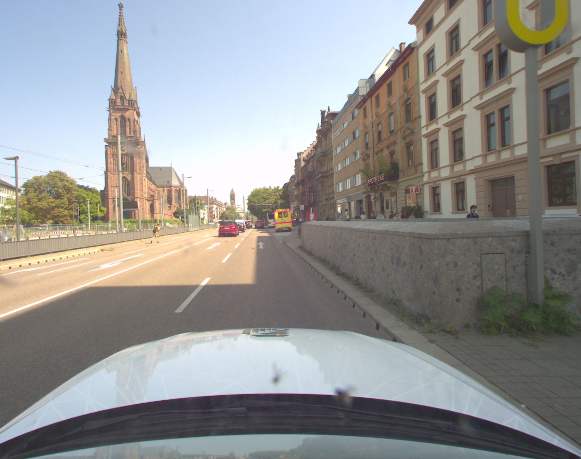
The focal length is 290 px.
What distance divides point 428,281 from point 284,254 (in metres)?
9.65

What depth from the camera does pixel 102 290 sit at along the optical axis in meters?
6.31

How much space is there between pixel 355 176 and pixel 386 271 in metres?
36.9

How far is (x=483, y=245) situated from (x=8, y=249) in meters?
16.7

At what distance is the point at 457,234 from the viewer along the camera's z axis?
3.93 m

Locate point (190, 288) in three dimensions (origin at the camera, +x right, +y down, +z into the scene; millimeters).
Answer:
(-2406, 1373, 6580)

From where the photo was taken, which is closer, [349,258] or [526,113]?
[526,113]

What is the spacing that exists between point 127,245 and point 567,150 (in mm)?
26359

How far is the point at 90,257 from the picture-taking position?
14.1 metres

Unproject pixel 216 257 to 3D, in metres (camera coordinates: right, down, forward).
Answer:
(-3.28, 1.20, 12.16)

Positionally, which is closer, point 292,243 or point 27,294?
point 27,294

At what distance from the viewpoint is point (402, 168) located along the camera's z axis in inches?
1067

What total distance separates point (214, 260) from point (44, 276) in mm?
5569

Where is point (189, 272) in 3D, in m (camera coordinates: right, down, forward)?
(-3.12, 1.29, 8.44)

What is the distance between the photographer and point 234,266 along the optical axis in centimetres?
973

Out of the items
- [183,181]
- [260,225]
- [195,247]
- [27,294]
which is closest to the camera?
[27,294]

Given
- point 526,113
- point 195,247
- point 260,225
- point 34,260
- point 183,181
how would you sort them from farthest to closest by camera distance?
point 260,225, point 183,181, point 195,247, point 34,260, point 526,113

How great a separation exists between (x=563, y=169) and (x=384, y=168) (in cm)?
1521

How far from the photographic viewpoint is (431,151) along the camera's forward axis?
23100 millimetres

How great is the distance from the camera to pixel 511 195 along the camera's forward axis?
54.7 feet

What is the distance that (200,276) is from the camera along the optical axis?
26.0 feet

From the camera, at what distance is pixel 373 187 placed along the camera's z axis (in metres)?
31.2

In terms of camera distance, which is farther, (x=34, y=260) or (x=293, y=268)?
(x=34, y=260)
